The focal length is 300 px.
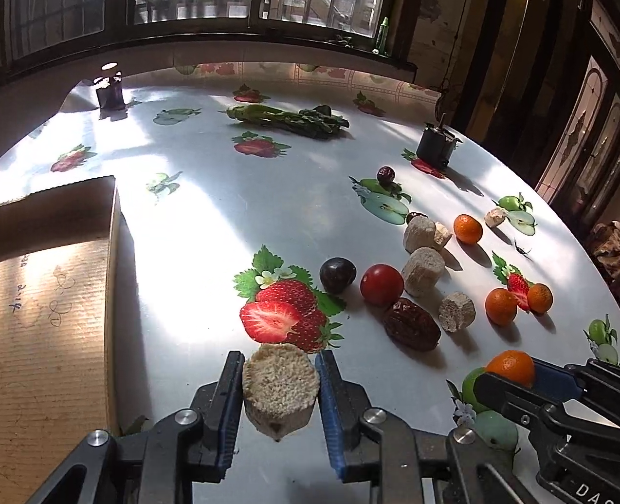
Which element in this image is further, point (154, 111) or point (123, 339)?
point (154, 111)

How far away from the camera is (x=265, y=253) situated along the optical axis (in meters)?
0.233

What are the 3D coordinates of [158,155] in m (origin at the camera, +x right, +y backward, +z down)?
(-0.184, -0.326, -0.126)

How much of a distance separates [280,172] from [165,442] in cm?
30.5

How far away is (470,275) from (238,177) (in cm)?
26.1

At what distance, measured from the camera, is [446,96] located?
1306 millimetres

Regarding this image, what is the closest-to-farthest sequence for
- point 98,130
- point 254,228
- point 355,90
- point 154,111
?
point 254,228
point 98,130
point 154,111
point 355,90

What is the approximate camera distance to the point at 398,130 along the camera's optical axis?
0.559 m

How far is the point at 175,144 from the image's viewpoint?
0.350 meters

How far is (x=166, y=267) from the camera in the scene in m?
0.204

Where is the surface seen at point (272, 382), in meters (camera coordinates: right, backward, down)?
(-0.013, -0.098, 0.046)

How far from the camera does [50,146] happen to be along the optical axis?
329 millimetres

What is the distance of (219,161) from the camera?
32.9 cm

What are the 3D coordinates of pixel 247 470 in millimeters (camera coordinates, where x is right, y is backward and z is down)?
(-29, -119, 109)

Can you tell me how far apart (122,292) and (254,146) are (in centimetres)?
26.1

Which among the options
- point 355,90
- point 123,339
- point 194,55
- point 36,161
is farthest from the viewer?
point 194,55

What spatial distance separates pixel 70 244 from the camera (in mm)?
195

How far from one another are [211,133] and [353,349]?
1.163ft

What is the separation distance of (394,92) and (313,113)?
1.067 ft

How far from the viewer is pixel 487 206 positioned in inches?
15.82

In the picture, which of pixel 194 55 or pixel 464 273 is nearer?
pixel 464 273

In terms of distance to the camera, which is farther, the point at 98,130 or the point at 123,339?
the point at 98,130

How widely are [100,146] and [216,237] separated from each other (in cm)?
27.7
